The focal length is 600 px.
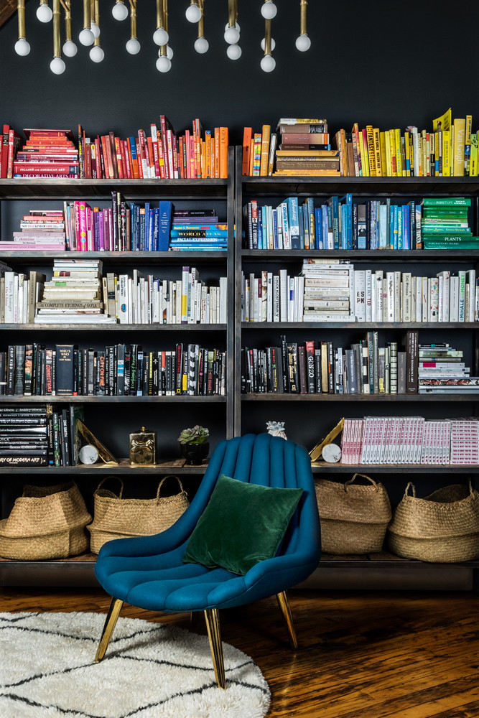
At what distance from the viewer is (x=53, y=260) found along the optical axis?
3.29 meters

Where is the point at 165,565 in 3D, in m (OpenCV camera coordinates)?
(-0.30, 0.84, 2.45)

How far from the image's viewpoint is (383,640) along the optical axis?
2549 millimetres

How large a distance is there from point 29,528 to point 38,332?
43.3 inches

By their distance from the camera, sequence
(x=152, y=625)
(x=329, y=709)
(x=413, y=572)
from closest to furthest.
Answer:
(x=329, y=709) → (x=152, y=625) → (x=413, y=572)

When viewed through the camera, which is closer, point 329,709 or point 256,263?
point 329,709

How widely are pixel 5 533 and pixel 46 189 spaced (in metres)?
1.81

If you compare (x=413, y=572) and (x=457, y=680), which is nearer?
(x=457, y=680)

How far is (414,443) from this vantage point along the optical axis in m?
3.14

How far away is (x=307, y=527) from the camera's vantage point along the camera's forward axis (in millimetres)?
2361

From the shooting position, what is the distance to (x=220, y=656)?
2.12 metres

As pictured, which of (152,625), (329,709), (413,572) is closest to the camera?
(329,709)

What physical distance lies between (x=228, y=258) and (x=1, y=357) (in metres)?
1.29

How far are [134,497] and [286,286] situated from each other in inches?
58.6

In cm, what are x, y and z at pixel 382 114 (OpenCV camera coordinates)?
(81, -139, 343)

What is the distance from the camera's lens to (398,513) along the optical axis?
3.14m

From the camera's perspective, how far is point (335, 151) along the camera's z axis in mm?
3135

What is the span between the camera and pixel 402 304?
3170mm

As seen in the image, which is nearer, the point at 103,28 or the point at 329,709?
the point at 329,709

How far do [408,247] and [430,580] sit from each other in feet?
5.74

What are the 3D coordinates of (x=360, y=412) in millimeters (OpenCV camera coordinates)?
(696, 308, 3473)

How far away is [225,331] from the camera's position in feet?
11.0

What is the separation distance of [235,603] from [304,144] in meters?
2.25
